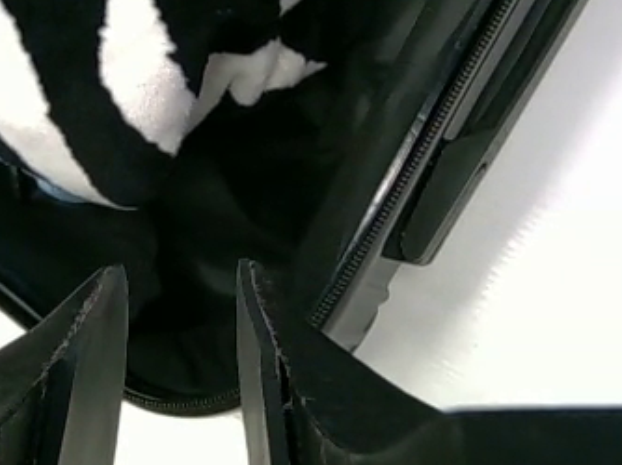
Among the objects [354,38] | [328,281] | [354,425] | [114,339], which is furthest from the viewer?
[354,38]

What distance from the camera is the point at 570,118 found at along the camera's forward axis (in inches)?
13.07

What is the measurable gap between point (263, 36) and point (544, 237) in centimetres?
14.8

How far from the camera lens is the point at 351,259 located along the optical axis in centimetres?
23.4

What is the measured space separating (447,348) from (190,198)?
0.132 metres

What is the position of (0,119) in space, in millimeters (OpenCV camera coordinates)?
(-118, -43, 267)

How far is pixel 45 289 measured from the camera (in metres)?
0.299

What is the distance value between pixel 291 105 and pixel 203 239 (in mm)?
73

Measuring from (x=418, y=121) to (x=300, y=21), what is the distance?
3.31 inches

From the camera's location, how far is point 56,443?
0.269 feet

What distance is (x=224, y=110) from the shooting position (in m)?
0.295

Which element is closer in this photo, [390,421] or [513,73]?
[390,421]

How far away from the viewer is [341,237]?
0.237 meters

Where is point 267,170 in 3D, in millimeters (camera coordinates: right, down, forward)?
(-20, -28, 335)

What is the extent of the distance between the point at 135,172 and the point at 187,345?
7.7 centimetres

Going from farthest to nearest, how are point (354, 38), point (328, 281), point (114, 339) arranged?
point (354, 38) → point (328, 281) → point (114, 339)

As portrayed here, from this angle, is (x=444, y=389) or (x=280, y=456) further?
(x=444, y=389)

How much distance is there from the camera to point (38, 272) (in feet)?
1.014

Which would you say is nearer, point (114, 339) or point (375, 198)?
point (114, 339)

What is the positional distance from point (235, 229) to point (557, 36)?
15.5 centimetres

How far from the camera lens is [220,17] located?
256 mm

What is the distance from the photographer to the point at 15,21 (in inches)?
10.53

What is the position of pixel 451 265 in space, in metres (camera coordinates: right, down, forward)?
(0.061, 0.014, 0.338)
